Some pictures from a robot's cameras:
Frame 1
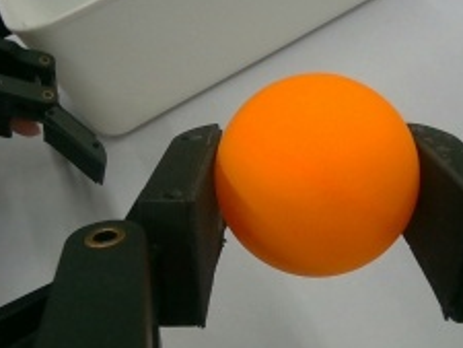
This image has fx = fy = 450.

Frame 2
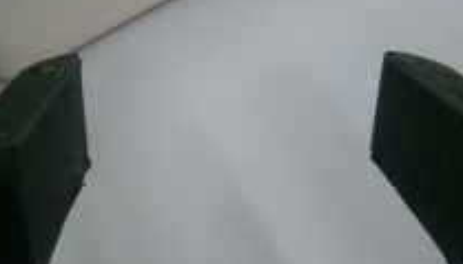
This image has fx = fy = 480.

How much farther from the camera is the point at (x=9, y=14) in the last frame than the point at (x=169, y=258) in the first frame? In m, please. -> 0.150
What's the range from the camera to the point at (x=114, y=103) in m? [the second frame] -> 0.251
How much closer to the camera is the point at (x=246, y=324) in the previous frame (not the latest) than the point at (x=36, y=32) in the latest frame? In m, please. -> 0.032
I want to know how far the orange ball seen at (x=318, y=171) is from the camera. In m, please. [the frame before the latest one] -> 0.074
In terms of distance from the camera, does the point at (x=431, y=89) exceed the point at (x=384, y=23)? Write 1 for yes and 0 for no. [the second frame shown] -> 0
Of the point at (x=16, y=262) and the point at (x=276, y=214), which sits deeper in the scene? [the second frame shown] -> point at (x=276, y=214)
